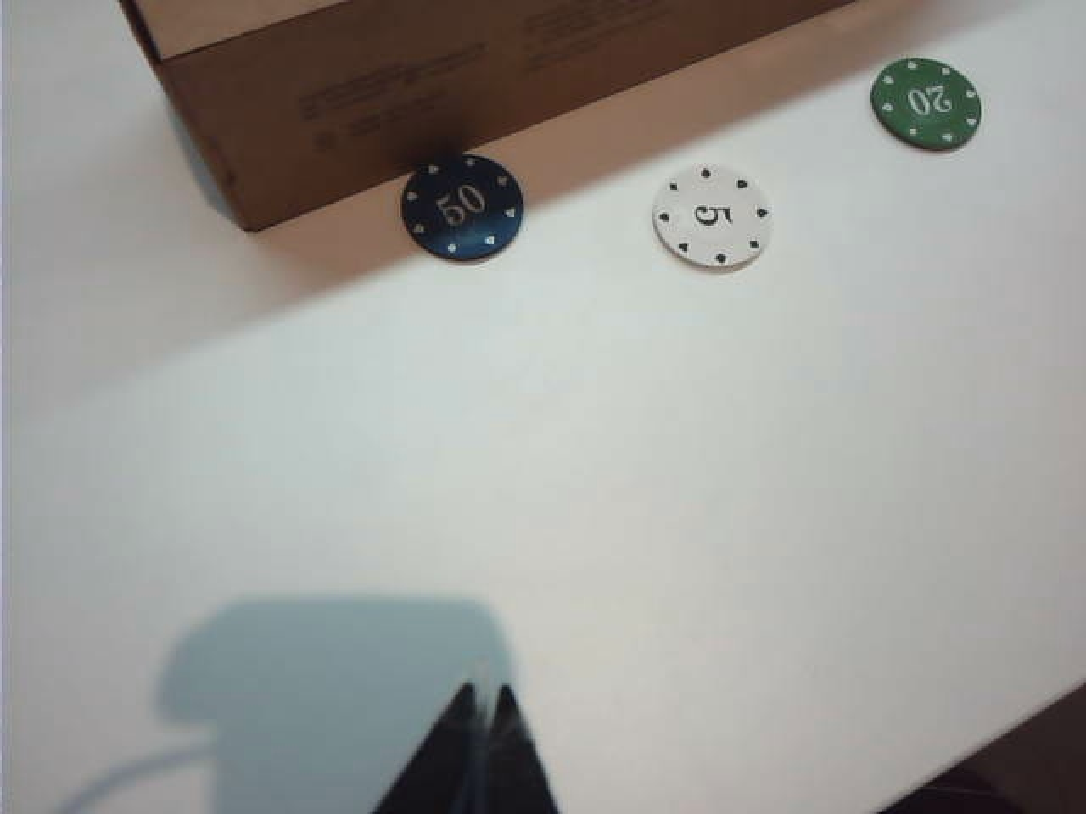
Which has the larger distance to the camera, the brown cardboard box at (311, 100) or the blue chip at (462, 204)? The blue chip.
Width of the blue chip at (462, 204) please. 37 millimeters.
